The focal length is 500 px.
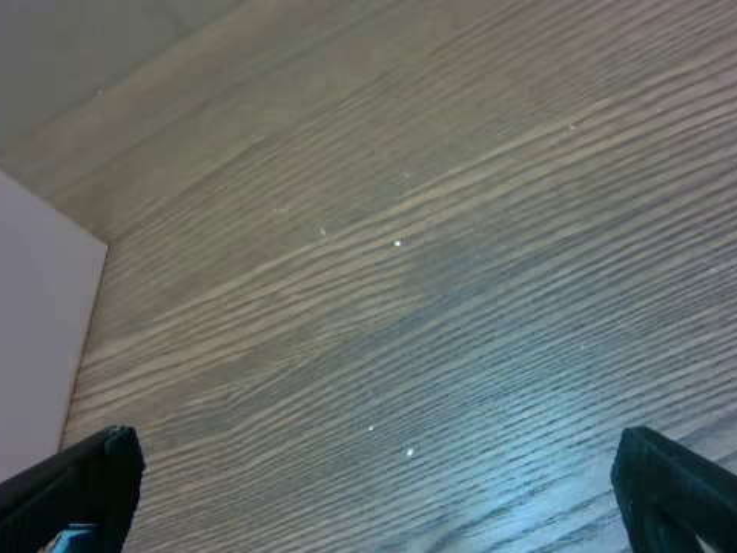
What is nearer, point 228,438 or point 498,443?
point 498,443

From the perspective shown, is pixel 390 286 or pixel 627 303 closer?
pixel 627 303

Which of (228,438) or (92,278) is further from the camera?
(92,278)

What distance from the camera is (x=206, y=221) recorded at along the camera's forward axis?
1.123 feet

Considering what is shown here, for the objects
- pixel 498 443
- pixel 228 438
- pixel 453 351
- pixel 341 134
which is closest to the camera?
pixel 498 443

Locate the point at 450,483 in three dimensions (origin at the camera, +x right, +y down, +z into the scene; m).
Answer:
(0.031, 0.079, 0.191)

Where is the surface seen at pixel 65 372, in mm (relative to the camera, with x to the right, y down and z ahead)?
(-185, 58, 302)

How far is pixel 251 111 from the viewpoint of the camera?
0.397 metres

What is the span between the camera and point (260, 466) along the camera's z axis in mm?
227

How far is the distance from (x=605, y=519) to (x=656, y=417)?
0.040 meters

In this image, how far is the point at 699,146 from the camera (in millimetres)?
224

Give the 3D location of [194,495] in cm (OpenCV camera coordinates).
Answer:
(-8.2, 10.2, 23.3)

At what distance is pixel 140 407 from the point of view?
0.902 ft

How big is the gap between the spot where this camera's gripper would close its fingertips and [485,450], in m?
0.112

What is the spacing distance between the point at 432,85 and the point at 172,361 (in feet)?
0.771

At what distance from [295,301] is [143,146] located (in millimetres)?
267

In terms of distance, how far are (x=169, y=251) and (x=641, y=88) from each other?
0.302m

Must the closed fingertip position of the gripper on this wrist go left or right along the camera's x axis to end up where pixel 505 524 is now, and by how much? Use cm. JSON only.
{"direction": "right", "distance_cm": 4.9}

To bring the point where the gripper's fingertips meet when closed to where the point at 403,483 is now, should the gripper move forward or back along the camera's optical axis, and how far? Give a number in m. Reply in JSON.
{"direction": "forward", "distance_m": 0.103}

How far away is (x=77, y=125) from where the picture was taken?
52.9cm

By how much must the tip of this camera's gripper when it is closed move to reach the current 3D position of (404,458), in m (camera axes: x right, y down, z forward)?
(0.015, 0.040, 0.108)

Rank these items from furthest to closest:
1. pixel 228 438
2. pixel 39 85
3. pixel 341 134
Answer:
1. pixel 39 85
2. pixel 341 134
3. pixel 228 438

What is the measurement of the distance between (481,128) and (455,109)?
27 millimetres

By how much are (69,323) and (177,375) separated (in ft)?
0.320

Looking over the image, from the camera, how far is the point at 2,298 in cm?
27.9

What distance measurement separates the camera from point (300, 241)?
0.968 feet

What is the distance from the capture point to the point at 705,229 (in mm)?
203
